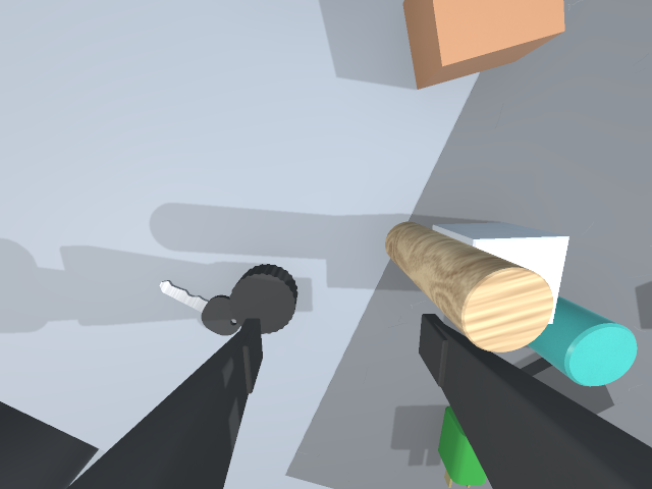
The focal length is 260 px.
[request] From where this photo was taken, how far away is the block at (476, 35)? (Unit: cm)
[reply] 10.2
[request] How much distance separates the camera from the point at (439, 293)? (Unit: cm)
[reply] 8.2
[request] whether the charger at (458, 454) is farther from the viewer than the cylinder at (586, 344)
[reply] yes
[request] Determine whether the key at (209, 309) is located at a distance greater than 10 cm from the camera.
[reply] yes
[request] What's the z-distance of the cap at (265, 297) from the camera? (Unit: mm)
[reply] 136
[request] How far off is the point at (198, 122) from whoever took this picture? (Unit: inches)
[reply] 5.2
